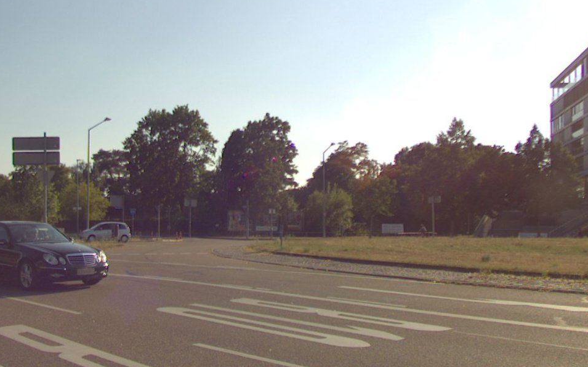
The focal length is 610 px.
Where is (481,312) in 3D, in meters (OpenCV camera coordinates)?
(2.78, 1.91, 9.93)

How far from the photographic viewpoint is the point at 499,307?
10.8 m

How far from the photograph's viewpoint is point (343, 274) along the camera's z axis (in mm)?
16492

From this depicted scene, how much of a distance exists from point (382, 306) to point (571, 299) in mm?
3647

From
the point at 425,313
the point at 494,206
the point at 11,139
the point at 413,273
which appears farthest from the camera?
the point at 494,206

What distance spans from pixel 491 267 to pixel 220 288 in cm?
724

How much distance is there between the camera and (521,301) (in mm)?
11595

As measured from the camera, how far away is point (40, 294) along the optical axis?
37.9ft

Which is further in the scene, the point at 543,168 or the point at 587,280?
the point at 543,168

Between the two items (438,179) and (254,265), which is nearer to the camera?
(254,265)

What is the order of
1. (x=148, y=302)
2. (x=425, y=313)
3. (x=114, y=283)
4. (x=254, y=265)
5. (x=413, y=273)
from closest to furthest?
(x=425, y=313), (x=148, y=302), (x=114, y=283), (x=413, y=273), (x=254, y=265)

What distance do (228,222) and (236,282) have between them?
2590 inches

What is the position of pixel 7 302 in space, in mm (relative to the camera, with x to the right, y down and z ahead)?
(-5220, 2117, 10495)

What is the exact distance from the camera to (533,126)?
7375cm

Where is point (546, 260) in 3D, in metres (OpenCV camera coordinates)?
(7.25, 2.23, 19.64)

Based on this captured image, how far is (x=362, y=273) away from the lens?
53.9ft

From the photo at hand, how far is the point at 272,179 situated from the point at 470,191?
22641mm

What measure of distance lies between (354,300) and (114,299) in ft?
14.2

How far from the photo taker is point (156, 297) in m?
11.3

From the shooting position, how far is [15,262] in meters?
12.2

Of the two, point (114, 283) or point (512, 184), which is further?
point (512, 184)

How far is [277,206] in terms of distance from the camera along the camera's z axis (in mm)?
80133

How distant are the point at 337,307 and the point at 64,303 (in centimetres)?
479
